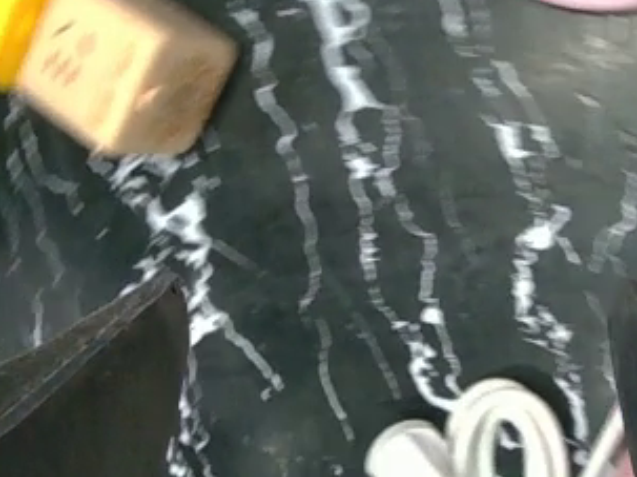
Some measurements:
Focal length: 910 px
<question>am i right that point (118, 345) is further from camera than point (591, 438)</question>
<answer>no</answer>
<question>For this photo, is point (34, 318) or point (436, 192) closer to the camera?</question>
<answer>point (436, 192)</answer>
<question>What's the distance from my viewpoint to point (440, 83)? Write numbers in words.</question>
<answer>thirty-seven centimetres</answer>
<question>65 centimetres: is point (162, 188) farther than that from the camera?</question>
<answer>no</answer>
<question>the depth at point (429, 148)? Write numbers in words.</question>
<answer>thirty-seven centimetres</answer>
